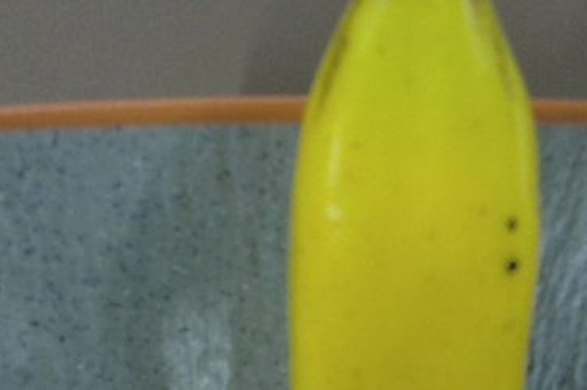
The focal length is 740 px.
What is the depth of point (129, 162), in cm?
12.2
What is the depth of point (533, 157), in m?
0.116
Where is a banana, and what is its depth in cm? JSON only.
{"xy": [413, 248], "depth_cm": 11.0}
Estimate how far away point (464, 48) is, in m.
0.105
